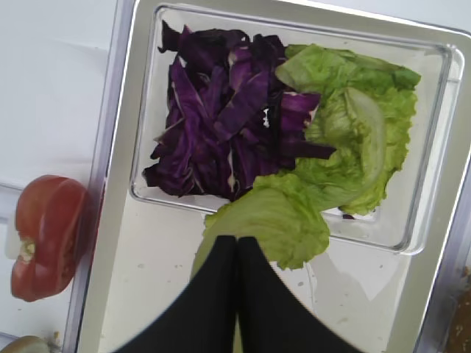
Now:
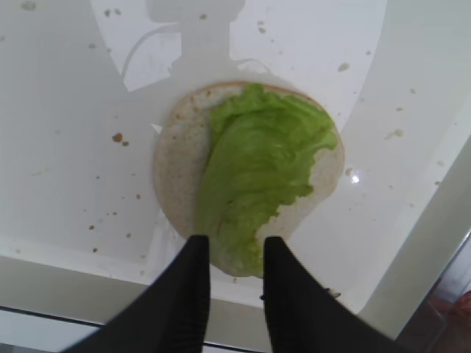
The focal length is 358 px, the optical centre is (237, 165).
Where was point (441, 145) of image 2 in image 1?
[374, 327]
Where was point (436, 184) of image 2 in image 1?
out of view
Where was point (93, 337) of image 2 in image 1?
on the gripper
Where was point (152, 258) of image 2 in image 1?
out of view
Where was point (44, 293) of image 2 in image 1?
out of view
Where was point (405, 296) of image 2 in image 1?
out of view
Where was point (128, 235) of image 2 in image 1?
out of view
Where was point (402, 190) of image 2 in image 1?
out of view
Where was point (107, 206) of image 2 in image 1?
out of view
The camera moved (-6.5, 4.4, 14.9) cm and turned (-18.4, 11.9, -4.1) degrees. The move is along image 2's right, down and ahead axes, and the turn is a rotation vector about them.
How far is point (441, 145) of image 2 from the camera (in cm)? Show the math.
Match in image 1: (374, 327)
Lens distortion: small
Corrected for the turn = (374, 327) rotated by (18.4, -11.9, 4.1) degrees = (279, 203)
Shift in x = 279 - 441 = -162 px
Pixels from centre = 279 - 237 = 42 px
Depth = (focal length * move right - pixels from centre * move ahead) / shift = (358 * (-6.5) - 42 * 14.9) / (-162) = (-2327 - 625.8) / (-162) = -2952.8 / (-162) = 18.2 cm
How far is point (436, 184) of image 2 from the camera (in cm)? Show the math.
Match in image 1: out of view, so can't triangulate
Estimated depth ≈ 19.3 cm
